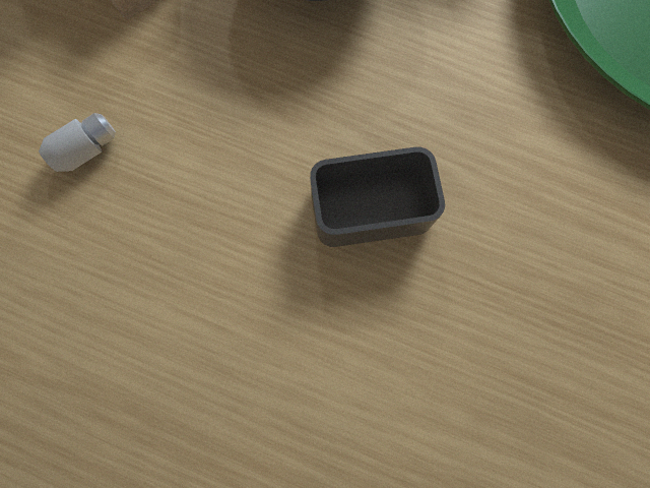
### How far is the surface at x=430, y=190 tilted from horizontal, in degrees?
approx. 90 deg

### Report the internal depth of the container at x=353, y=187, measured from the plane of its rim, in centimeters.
approx. 2.8 centimeters

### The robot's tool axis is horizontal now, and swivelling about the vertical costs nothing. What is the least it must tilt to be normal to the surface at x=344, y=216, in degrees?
approx. 90 deg

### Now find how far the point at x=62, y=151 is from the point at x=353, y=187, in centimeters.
approx. 17.5 centimeters

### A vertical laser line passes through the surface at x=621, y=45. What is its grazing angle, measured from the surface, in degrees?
approx. 90 deg

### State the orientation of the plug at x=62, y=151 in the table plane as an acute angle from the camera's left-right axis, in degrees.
approx. 37 deg

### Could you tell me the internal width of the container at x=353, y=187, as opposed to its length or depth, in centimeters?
approx. 3.8 centimeters

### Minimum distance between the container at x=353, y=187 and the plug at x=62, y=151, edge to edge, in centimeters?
approx. 12.7 centimeters

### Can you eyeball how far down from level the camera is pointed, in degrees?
approx. 77 deg

